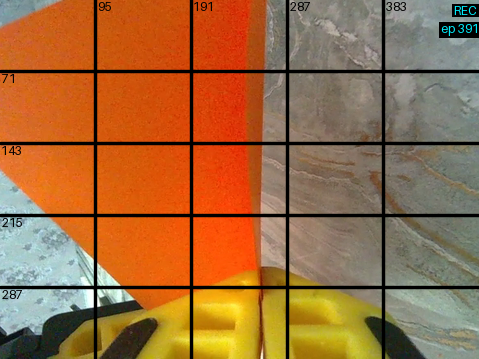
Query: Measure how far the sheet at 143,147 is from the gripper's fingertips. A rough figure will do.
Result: 54 millimetres, roughly.
